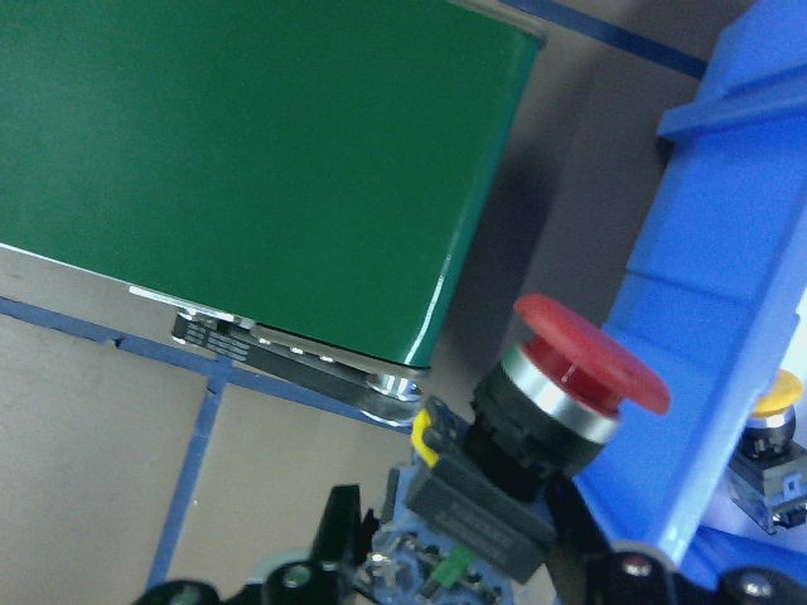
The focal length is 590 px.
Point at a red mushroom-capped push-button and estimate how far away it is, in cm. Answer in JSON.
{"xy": [600, 374], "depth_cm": 13.2}
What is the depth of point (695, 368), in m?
0.225
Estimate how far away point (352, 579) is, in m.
0.133
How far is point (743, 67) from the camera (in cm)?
26.5
